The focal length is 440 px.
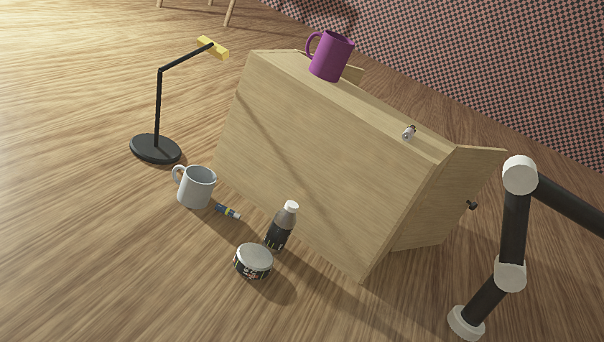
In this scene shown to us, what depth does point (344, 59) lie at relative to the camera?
107.5 cm

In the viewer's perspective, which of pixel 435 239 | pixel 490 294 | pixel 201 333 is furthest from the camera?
pixel 435 239

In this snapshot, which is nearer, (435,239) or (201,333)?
(201,333)

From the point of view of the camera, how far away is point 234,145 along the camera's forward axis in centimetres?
114.7

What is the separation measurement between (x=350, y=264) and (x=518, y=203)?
1.303 feet

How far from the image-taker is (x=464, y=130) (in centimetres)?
269.5

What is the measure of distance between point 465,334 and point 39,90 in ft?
4.206

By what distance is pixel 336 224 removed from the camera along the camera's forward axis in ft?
3.447

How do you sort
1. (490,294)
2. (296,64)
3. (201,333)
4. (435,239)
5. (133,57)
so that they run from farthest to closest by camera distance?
1. (133,57)
2. (435,239)
3. (296,64)
4. (490,294)
5. (201,333)

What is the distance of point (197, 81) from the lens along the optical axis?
170.4 cm

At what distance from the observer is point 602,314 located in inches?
55.86

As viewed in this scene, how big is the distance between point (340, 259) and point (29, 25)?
4.437 feet

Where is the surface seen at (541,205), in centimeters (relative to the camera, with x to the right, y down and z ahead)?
(113.9, 16.5, 208.3)

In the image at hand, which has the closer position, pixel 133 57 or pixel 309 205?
pixel 309 205

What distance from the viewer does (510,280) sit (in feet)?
3.143

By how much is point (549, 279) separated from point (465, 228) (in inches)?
12.29

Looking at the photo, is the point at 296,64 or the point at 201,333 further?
the point at 296,64

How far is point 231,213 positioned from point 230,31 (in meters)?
1.671

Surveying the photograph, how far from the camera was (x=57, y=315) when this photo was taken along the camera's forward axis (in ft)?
2.294

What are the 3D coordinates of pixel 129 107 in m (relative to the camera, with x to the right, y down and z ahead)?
(-0.524, -0.193, 1.334)

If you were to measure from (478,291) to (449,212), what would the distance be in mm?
291

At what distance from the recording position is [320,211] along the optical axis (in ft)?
3.491

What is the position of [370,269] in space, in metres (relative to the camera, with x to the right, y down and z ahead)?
(0.162, 0.234, 1.039)
